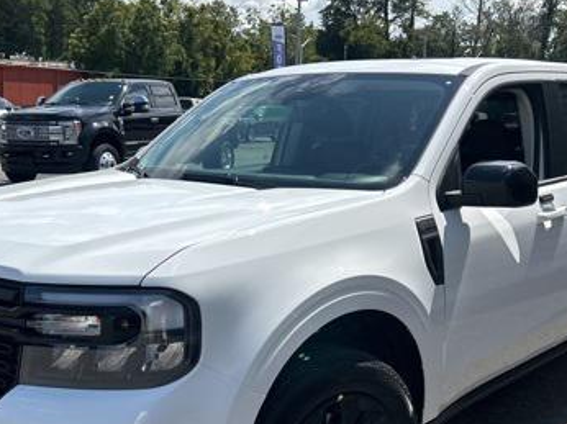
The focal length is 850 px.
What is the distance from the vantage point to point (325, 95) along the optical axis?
4.05 m

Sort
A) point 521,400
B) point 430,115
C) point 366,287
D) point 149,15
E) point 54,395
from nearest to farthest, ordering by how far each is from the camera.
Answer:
1. point 54,395
2. point 366,287
3. point 430,115
4. point 521,400
5. point 149,15

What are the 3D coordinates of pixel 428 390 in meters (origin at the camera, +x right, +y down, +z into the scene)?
(0.57, 0.70, 3.29)

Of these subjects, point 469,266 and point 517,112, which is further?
point 517,112

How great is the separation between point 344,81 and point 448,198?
0.98 metres

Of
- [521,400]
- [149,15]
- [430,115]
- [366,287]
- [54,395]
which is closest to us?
[54,395]

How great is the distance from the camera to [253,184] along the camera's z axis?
3.60m

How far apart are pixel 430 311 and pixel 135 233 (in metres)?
1.19

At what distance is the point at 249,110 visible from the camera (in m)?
4.28

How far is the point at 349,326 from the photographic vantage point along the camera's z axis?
311 cm

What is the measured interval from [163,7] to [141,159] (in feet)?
222

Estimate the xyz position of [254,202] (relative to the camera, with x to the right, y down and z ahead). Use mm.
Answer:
(-106, -35, 3151)

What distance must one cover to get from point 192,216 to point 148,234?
0.87 ft

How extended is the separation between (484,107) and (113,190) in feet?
5.55

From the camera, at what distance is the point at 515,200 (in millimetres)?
3279

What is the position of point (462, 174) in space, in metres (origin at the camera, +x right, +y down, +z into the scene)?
(0.73, -0.15, 3.51)

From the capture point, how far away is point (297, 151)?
151 inches

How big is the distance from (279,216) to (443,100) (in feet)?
3.82

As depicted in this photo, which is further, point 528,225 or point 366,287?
point 528,225

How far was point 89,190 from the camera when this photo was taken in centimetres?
364

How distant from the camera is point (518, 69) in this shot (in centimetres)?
416

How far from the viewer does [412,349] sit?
3192mm
